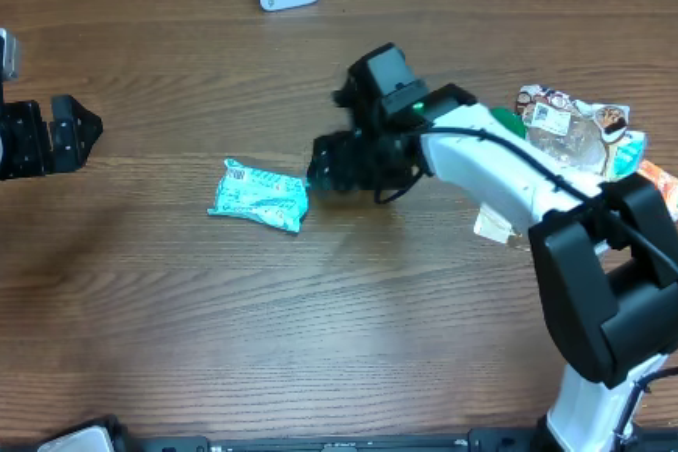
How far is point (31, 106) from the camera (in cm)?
61.0
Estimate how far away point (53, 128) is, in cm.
63.1
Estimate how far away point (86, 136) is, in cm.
68.3
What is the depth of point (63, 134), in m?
0.631
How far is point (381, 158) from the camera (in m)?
0.780
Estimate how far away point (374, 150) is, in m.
0.776
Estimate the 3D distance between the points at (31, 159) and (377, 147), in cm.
35.2
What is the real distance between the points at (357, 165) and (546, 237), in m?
0.358
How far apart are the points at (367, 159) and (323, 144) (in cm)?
6.3
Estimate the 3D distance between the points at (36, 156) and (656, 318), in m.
0.503
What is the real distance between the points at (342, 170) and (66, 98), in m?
0.315
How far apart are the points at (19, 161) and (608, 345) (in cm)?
49.1
